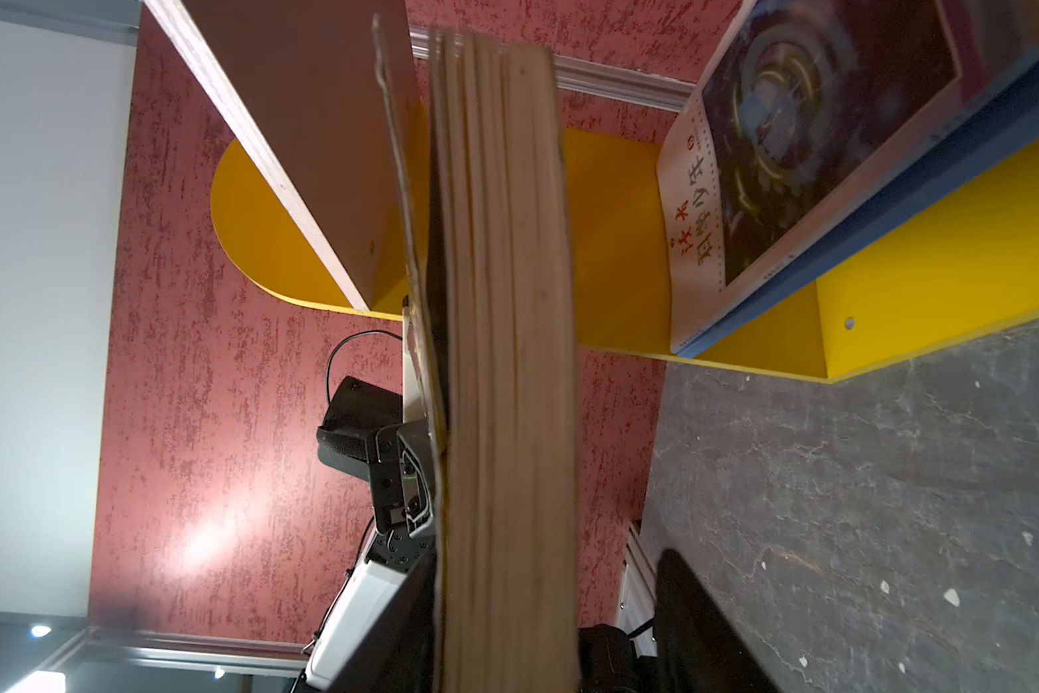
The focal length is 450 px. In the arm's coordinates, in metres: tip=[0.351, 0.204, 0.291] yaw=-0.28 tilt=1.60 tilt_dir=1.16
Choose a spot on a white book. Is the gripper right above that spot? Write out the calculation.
White book: at (811, 111)
Where the gripper would land: right of the picture
Offset right in the picture ~ 0.126 m (measured parallel to the ground, though from here the point appears left of the landing spot)
Offset up in the picture ~ 0.173 m
Picture right, in the arm's axes = (cos(yaw), sin(yaw)) = (cos(-0.28), sin(-0.28)) = (0.961, -0.276)
Picture up, in the arm's axes = (-sin(yaw), cos(yaw)) = (0.276, 0.961)
Move = offset right * picture right + offset up * picture up = 0.126 * (0.961, -0.276) + 0.173 * (0.276, 0.961) = (0.169, 0.131) m
New position = tip + move = (0.351, 0.204) + (0.169, 0.131) = (0.520, 0.335) m
Length of the move = sqrt(0.169**2 + 0.131**2) = 0.214 m
Lined up (within 0.02 m)? 0.214 >= 0.02, so no
